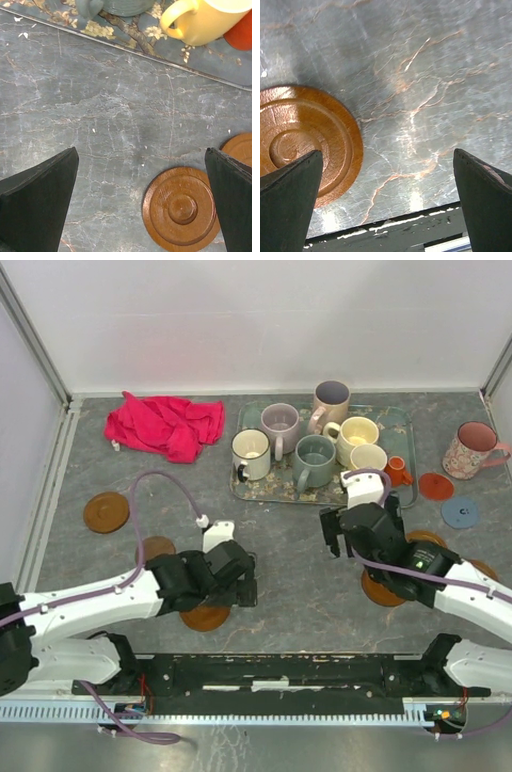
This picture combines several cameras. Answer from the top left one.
the orange cup @ (250, 31) offset from the gripper tips along pointing direction: 8.2 inches
gap fingertips the yellow mug @ (205, 18): 7.1 inches
distance from fingertips to the tray @ (237, 71): 10.0 inches
L/R offset from the fingertips to the orange cup @ (250, 31): right by 5.7 inches
